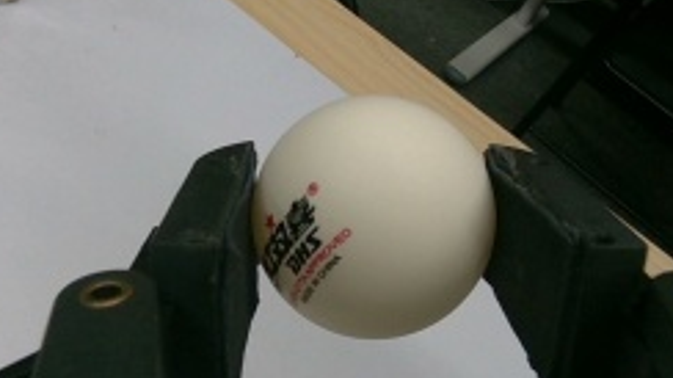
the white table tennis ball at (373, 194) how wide 3.6 cm
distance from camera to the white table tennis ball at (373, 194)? 8.4 cm
